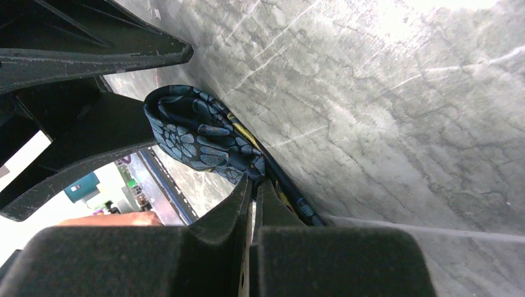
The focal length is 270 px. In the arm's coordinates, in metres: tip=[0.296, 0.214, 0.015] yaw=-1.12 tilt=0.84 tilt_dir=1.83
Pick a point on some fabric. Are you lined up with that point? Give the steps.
Fabric: at (203, 136)
Going straight down, the gripper lands at: (267, 174)
Error right in the picture ≈ -0.030 m
Error up in the picture ≈ 0.021 m
Picture right, in the arm's axes = (cos(yaw), sin(yaw)) = (cos(-1.12), sin(-1.12)) = (0.436, -0.900)
Picture up, in the arm's axes = (-sin(yaw), cos(yaw)) = (0.900, 0.436)
Move = error right × picture right + error up × picture up = -0.030 × (0.436, -0.900) + 0.021 × (0.900, 0.436) = (0.006, 0.036) m
New position = tip + move = (0.296, 0.214) + (0.006, 0.036) = (0.302, 0.250) m
Distance to move = √(0.006² + 0.036²) = 0.036 m
Lined up (within 0.02 m)? 0.036 ≥ 0.02, so no
